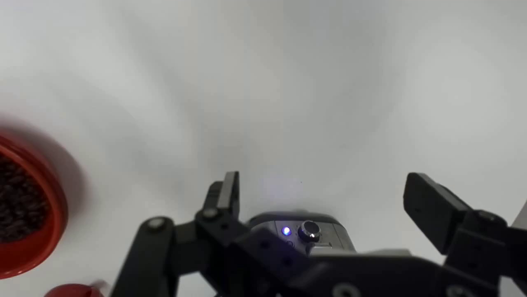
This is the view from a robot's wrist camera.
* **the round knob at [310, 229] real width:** 27 millimetres
